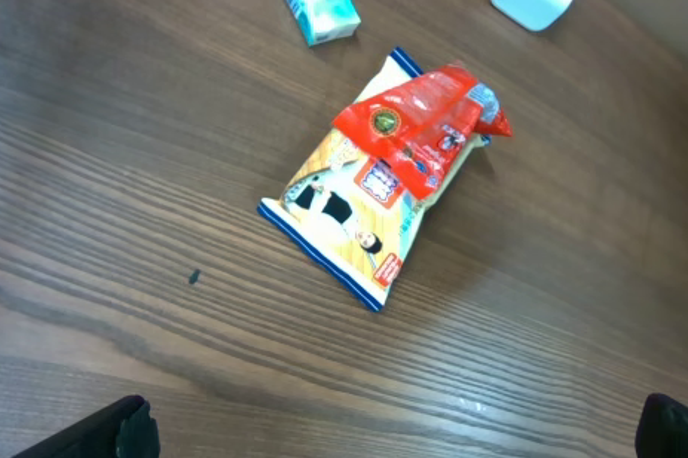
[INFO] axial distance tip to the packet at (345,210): 31 cm
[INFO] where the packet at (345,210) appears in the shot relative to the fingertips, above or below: above
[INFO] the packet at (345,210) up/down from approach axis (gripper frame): down 8 cm
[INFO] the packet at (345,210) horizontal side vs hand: left
